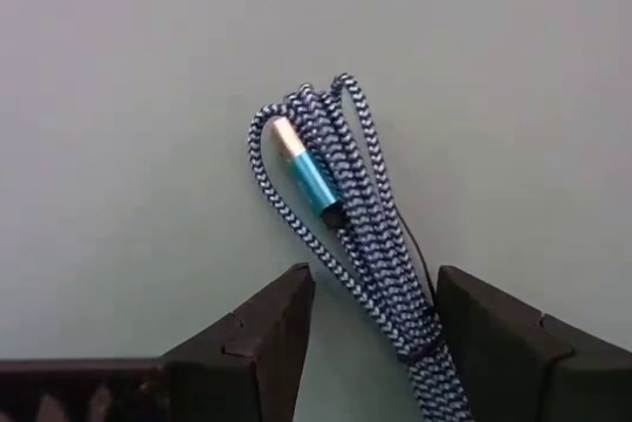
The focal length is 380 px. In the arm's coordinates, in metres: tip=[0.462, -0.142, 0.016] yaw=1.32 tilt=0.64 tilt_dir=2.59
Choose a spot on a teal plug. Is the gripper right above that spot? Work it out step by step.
Teal plug: at (304, 170)
Spot straight below the gripper: (376, 280)
Gap right in the image ~ -0.022 m
Gap up in the image ~ 0.029 m
Image right, in the arm's axes = (cos(yaw), sin(yaw)) = (cos(1.32), sin(1.32)) = (0.248, 0.969)
Image up, in the arm's axes = (-sin(yaw), cos(yaw)) = (-0.969, 0.248)
Move = gap right * image right + gap up * image up = -0.022 * (0.248, 0.969) + 0.029 * (-0.969, 0.248) = (-0.034, -0.014) m
Goal = tip + move = (0.462, -0.142) + (-0.034, -0.014) = (0.428, -0.156) m
Distance to move = sqrt((-0.034)**2 + (-0.014)**2) = 0.037 m
Lined up (within 0.02 m)? 0.037 >= 0.02, so no
